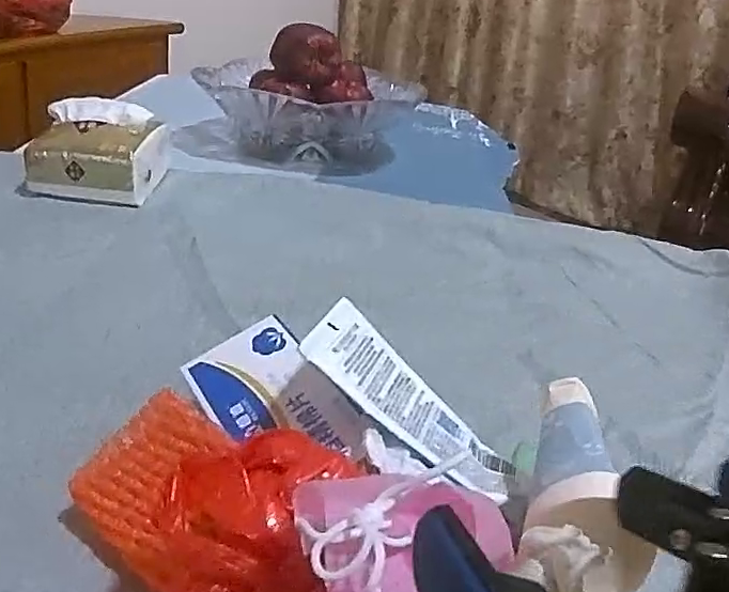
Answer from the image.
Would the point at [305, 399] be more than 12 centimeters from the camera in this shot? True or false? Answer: True.
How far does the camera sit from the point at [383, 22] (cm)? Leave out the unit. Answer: 251.4
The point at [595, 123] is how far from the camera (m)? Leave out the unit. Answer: 2.202
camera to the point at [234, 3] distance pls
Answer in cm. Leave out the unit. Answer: 211.5
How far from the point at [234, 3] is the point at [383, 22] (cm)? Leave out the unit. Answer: 66.2
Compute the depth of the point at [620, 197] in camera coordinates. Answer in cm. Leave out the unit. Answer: 223.9
